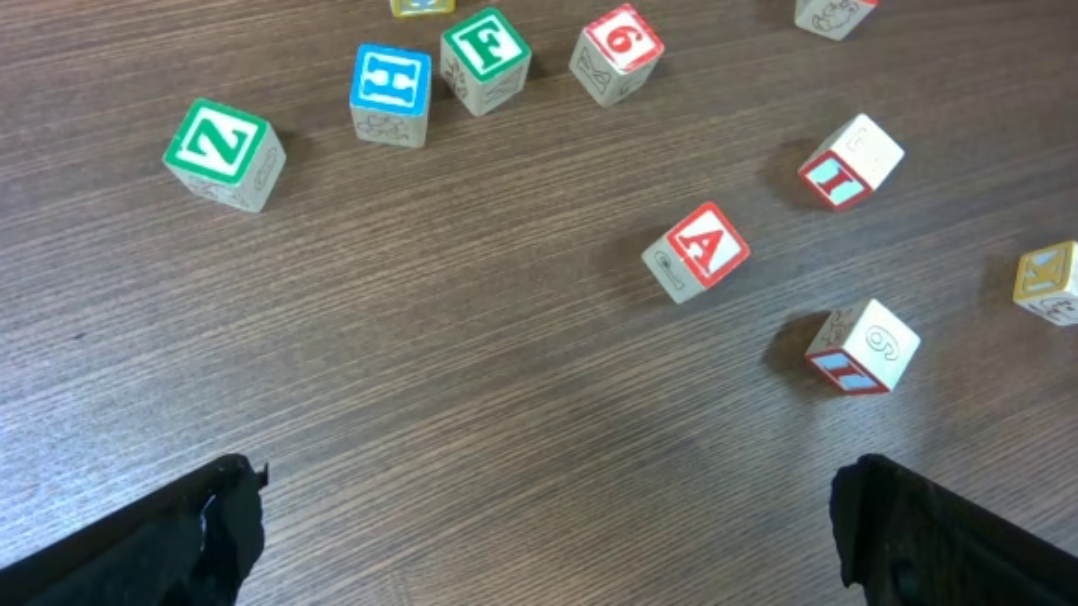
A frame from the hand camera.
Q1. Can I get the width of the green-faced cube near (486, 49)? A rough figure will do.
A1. 39 millimeters

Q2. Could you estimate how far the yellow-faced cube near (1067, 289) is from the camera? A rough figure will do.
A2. 288 millimeters

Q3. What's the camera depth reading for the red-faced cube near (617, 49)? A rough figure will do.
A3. 272 millimeters

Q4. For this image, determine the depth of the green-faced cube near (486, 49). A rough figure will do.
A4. 258 millimeters

